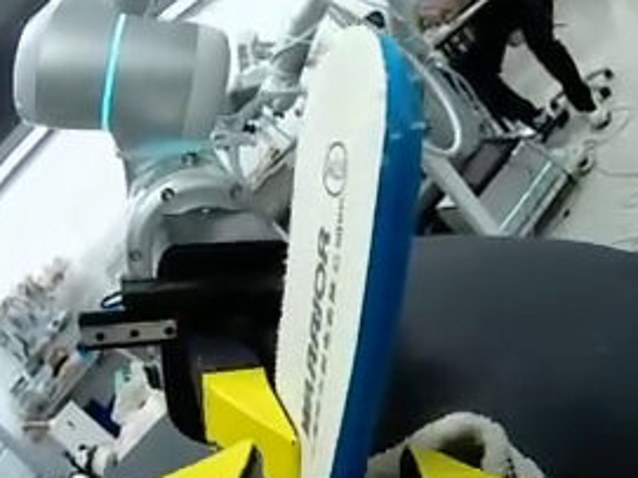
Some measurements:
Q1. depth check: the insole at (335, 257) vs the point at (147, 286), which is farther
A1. point at (147, 286)

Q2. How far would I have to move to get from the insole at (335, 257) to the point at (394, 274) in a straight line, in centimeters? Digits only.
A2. 1.8

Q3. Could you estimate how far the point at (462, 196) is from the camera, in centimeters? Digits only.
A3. 145.8

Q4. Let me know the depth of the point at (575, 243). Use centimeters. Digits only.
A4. 25.2

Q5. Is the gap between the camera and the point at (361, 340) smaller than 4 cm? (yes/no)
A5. no

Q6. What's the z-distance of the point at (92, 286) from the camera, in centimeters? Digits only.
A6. 452.2

